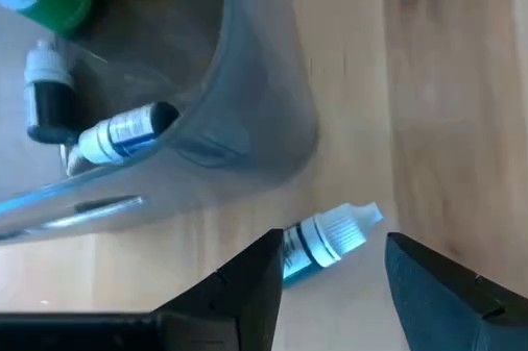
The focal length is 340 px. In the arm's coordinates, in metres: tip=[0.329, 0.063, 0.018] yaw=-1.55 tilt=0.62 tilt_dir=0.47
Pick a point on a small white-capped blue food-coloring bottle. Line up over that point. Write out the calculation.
Small white-capped blue food-coloring bottle: pixel (327, 239)
Going straight down, the gripper lands at: (341, 249)
Offset right in the image ≈ -0.003 m
Offset up in the image ≈ 0.003 m
Image right, in the arm's axes = (cos(yaw), sin(yaw)) = (cos(-1.55), sin(-1.55)) = (0.021, -1.000)
Image up, in the arm's axes = (-sin(yaw), cos(yaw)) = (1.000, 0.021)
Move = offset right × image right + offset up × image up = -0.003 × (0.021, -1.000) + 0.003 × (1.000, 0.021) = (0.003, 0.003) m
New position = tip + move = (0.329, 0.063) + (0.003, 0.003) = (0.332, 0.066) m
Length of the move = √(0.003² + 0.003²) = 0.004 m
Lined up to begin with (within 0.02 m)? 0.004 < 0.02, so yes
